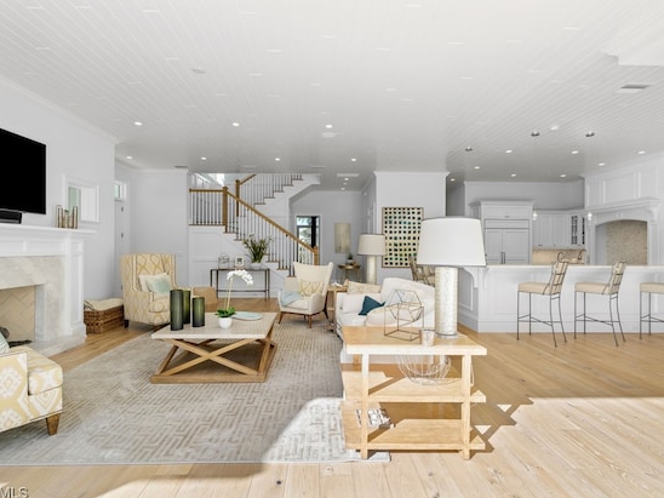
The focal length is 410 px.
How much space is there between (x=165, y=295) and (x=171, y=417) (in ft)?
11.3

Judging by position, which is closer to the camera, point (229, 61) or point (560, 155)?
point (229, 61)

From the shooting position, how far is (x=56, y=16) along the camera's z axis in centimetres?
311

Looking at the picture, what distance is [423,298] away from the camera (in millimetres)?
3894

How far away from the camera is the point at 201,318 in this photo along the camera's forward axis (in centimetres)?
415

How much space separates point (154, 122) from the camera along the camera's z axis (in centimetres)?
576

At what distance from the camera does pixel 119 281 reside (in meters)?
8.12

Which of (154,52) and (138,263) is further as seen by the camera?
(138,263)

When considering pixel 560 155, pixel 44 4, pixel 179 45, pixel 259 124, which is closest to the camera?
pixel 44 4

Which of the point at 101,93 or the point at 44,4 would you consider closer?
the point at 44,4

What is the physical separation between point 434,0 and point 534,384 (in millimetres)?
3369

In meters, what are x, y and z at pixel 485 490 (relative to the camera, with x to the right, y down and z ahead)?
(0.81, 1.27, 2.13)

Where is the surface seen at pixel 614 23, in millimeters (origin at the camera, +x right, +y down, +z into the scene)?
(2197, -1750, 3147)

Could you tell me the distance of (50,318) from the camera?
4936 millimetres

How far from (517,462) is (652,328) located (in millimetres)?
5411

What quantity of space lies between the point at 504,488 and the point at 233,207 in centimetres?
943

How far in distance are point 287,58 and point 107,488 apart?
3.54m

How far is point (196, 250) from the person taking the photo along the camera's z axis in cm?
1005

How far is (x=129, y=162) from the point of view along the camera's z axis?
331 inches

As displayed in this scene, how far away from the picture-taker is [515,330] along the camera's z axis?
612 cm

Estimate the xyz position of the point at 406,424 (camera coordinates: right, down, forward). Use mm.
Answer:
(487, 1148, 2645)

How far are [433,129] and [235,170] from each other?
506 centimetres

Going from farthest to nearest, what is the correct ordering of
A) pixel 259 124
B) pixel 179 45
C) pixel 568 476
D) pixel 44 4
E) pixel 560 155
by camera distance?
1. pixel 560 155
2. pixel 259 124
3. pixel 179 45
4. pixel 44 4
5. pixel 568 476
